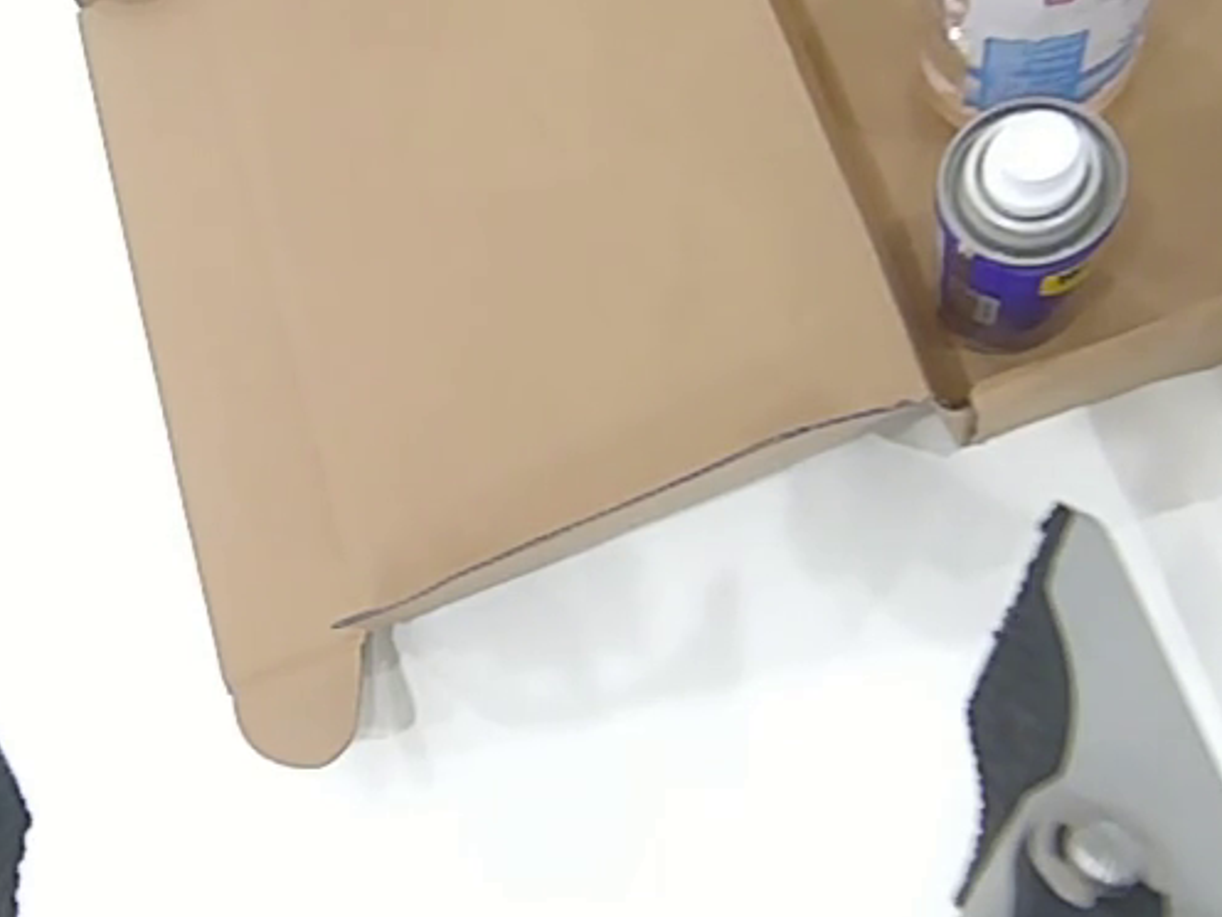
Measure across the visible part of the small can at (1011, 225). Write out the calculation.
Real span ≈ 4.1 cm
Endpoints: (937, 225), (1114, 225)
Span in pixels = 1114 − 937 = 177 px
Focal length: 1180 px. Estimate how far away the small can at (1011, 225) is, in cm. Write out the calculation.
Distance = focal length × real span ÷ span in pixels = 1180 × 4.1 ÷ 177 = 27.3 cm
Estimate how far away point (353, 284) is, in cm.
43.1
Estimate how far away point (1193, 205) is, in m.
0.362
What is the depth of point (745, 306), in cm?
34.8
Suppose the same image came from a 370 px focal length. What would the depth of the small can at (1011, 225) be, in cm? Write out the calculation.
Distance = focal length × real span ÷ span in pixels = 370 × 4.1 ÷ 177 = 8.6 cm
